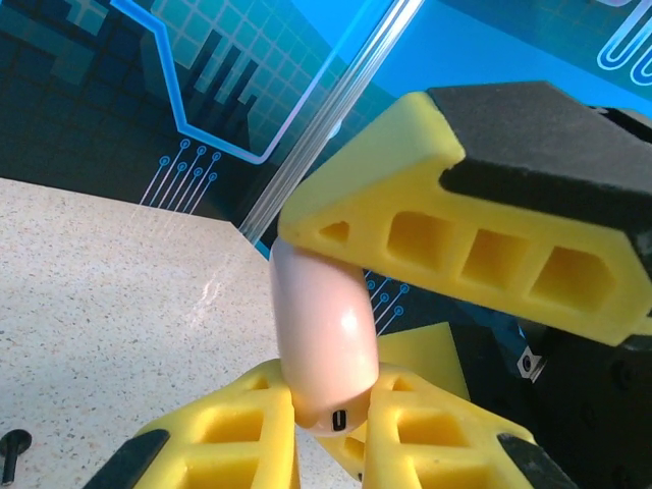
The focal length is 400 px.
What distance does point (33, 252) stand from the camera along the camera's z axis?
0.406 m

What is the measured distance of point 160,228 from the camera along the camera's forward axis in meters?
0.625

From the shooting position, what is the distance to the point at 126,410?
0.322 meters

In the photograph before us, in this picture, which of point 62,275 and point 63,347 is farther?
point 62,275

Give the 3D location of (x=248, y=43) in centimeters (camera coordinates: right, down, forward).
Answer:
(-12.0, -31.0, 60.9)

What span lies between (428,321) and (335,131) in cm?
42.4

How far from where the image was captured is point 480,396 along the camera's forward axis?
121 mm

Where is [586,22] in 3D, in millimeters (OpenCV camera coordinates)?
(422, -358, 636)

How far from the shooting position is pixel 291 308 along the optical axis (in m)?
0.078

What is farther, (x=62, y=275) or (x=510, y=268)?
(x=62, y=275)

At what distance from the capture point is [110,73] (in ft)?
1.626

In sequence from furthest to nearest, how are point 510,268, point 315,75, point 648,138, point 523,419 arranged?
point 315,75 → point 523,419 → point 648,138 → point 510,268

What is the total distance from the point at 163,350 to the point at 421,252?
0.398 metres

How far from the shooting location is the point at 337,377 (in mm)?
75

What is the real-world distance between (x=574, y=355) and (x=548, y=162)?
7.9 centimetres

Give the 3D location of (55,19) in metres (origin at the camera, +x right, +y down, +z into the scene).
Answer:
(-0.292, -0.242, 0.424)

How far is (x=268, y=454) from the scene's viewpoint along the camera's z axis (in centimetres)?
5.9

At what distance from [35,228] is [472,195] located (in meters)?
0.518

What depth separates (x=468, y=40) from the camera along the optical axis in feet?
2.368

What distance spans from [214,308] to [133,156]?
0.264 m

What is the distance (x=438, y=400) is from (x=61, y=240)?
49.9 cm

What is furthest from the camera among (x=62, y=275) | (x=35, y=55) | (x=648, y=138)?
(x=35, y=55)
